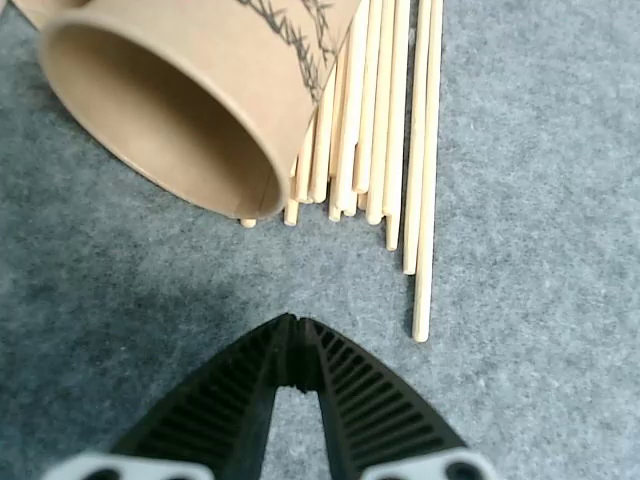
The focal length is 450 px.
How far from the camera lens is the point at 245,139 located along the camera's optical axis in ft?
0.513

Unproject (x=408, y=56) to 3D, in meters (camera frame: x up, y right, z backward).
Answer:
(0.080, 0.033, -0.197)

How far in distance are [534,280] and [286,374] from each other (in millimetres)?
109

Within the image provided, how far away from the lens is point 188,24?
92 millimetres

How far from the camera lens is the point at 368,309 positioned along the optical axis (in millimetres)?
158

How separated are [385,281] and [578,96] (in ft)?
0.437

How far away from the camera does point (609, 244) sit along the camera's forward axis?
184 mm

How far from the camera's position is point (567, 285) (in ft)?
0.573

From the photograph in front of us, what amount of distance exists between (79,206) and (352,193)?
9.2 cm

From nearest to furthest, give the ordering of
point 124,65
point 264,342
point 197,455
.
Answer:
point 197,455 → point 264,342 → point 124,65

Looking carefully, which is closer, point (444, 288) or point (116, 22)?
point (116, 22)

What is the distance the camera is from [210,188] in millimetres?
155

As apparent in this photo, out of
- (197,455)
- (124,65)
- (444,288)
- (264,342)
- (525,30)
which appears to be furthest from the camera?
(525,30)

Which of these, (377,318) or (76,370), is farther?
(377,318)

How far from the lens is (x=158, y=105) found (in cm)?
15.4

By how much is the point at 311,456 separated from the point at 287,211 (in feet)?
0.262

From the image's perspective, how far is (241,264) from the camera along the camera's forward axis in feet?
0.506

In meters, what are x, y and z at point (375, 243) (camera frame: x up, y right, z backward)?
(-0.001, 0.016, -0.166)

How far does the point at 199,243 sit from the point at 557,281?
0.135m

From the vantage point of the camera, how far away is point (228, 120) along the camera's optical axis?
0.526 feet

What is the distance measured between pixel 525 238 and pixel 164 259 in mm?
135

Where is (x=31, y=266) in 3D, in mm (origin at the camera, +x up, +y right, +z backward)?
(-8, -94, -142)
